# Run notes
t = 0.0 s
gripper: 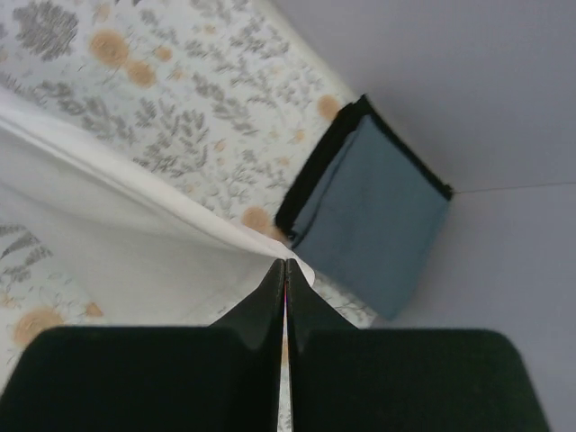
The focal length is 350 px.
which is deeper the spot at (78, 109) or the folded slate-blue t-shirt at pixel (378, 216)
folded slate-blue t-shirt at pixel (378, 216)
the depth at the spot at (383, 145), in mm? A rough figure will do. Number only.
493
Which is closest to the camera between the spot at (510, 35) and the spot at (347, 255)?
spot at (510, 35)
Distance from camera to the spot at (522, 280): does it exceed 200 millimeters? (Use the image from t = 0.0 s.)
Yes
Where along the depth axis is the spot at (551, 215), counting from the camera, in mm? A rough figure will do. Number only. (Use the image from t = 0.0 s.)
472
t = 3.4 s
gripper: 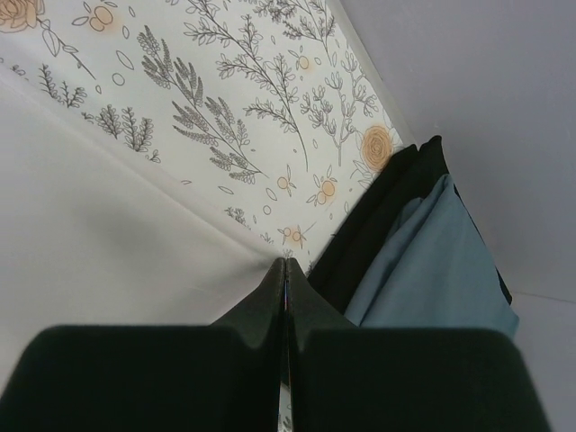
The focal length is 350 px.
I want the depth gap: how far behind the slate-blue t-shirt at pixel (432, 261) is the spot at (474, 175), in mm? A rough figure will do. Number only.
82
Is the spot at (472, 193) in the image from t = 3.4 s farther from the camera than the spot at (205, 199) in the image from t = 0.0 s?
No
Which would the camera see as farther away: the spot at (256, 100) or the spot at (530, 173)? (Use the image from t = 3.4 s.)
spot at (530, 173)
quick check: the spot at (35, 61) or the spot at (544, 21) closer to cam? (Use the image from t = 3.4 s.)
spot at (35, 61)
